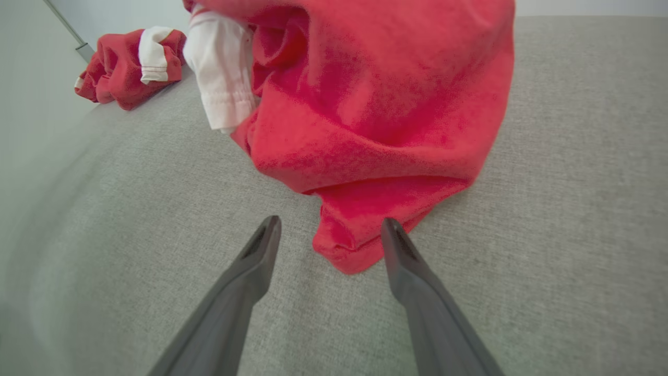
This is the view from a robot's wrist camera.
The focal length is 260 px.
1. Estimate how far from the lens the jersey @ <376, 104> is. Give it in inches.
3.3 inches.
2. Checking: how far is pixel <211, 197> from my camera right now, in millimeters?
173 millimeters.
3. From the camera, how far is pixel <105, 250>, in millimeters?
179 millimeters.
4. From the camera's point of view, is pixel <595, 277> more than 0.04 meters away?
Yes.
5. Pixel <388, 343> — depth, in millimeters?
96 millimeters.
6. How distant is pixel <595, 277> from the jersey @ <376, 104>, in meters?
0.100 meters.
